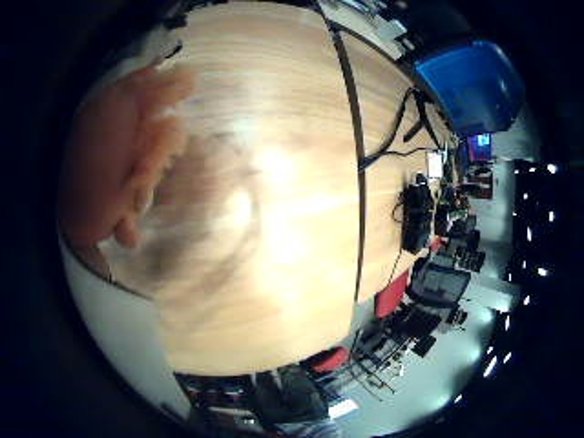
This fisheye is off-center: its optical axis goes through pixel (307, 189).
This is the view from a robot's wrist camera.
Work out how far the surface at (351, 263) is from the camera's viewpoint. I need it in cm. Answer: Close to 18.9 cm.
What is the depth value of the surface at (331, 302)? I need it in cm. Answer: Looks like 18.2 cm.
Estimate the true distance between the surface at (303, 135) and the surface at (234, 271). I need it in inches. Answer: Somewhere around 6.3 in.
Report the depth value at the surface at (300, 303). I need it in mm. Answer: Depth: 159 mm.
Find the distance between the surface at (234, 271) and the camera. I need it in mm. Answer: That's 122 mm.
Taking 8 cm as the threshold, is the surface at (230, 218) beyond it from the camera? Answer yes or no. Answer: Yes.
